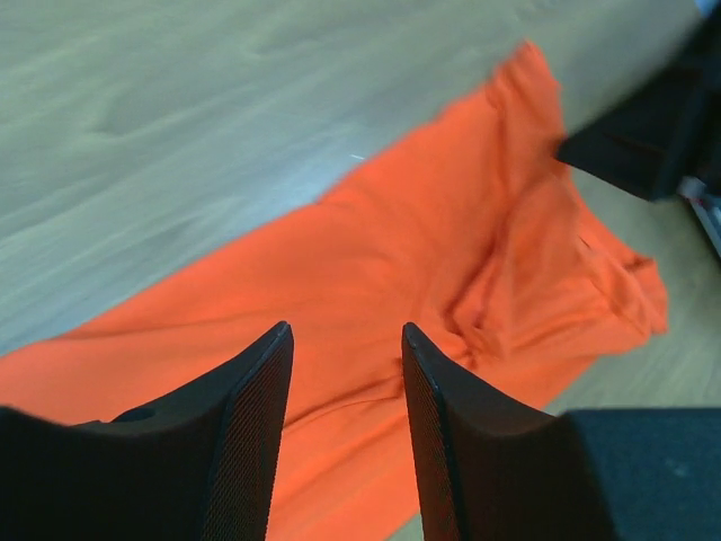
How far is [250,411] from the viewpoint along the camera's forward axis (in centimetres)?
9.0

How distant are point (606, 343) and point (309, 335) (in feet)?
0.756

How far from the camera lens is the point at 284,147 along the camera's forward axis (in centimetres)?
28.4

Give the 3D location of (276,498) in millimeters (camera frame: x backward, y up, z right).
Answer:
(-257, -131, -51)

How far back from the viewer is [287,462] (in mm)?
261

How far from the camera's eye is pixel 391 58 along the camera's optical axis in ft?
1.043

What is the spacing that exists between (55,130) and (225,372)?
0.730ft

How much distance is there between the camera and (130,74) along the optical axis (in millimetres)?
256

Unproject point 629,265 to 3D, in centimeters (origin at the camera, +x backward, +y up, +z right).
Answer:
(-36.7, 0.9, 22.3)

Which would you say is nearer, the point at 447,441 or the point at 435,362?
the point at 447,441

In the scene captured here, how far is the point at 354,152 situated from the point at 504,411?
0.253 metres

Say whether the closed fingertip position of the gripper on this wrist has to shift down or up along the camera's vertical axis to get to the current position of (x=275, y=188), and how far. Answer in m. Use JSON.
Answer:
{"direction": "up", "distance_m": 0.074}

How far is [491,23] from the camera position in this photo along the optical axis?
0.353 meters

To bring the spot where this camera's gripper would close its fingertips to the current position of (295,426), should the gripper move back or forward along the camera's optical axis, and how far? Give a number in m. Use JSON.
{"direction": "forward", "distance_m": 0.116}

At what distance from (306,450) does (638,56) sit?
1.477ft

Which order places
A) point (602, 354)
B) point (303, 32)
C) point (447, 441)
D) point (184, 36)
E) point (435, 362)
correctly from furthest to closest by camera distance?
point (602, 354)
point (303, 32)
point (184, 36)
point (435, 362)
point (447, 441)

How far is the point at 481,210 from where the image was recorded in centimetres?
32.0

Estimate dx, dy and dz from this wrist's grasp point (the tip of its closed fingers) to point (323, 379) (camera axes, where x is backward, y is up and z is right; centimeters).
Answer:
(-12.9, -4.6, -1.9)

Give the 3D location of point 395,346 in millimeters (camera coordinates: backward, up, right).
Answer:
(-295, -47, 22)

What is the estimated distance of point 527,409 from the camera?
77 millimetres

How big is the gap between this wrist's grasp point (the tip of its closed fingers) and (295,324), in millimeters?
130

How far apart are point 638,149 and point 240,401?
0.788 feet

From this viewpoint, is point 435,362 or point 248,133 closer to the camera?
point 435,362

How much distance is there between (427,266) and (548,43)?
9.12 inches

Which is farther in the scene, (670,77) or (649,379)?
(649,379)

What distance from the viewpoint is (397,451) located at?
28.7cm

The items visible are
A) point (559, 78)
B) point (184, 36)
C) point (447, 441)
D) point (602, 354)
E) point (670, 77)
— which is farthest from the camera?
point (559, 78)
